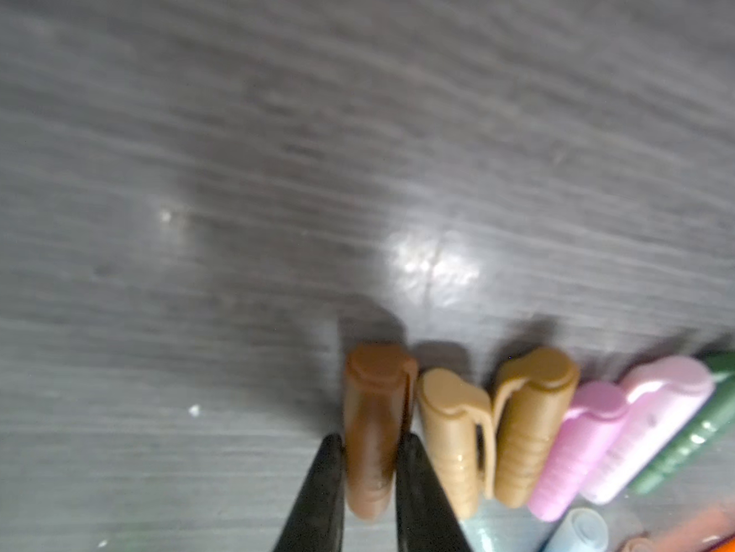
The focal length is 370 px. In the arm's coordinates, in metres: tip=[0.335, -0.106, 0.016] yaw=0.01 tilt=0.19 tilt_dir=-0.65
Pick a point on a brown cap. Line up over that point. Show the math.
Brown cap: pixel (374, 417)
Where the gripper would land: (364, 460)
Gap right in the image ≈ 0.001 m
Gap up in the image ≈ 0.022 m
Image right, in the arm's axes = (cos(yaw), sin(yaw)) = (cos(0.01), sin(0.01)) = (1.000, 0.010)
Image up, in the arm's axes = (-sin(yaw), cos(yaw)) = (-0.010, 1.000)
Move = gap right × image right + gap up × image up = 0.001 × (1.000, 0.010) + 0.022 × (-0.010, 1.000) = (0.001, 0.022) m
New position = tip + move = (0.335, -0.106) + (0.001, 0.022) = (0.336, -0.084) m
Length of the move = √(0.001² + 0.022²) = 0.022 m
Lined up before moving (within 0.02 m)? 0.022 ≥ 0.02, so no
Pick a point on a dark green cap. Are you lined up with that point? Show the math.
Dark green cap: pixel (719, 417)
Where the gripper would land: (364, 460)
Gap right in the image ≈ 0.098 m
Gap up in the image ≈ 0.001 m
Image right, in the arm's axes = (cos(yaw), sin(yaw)) = (cos(0.01), sin(0.01)) = (1.000, 0.010)
Image up, in the arm's axes = (-sin(yaw), cos(yaw)) = (-0.010, 1.000)
Move = gap right × image right + gap up × image up = 0.098 × (1.000, 0.010) + 0.001 × (-0.010, 1.000) = (0.098, 0.002) m
New position = tip + move = (0.335, -0.106) + (0.098, 0.002) = (0.433, -0.104) m
Length of the move = √(0.098² + 0.002²) = 0.098 m
Lined up (within 0.02 m)? 0.098 ≥ 0.02, so no
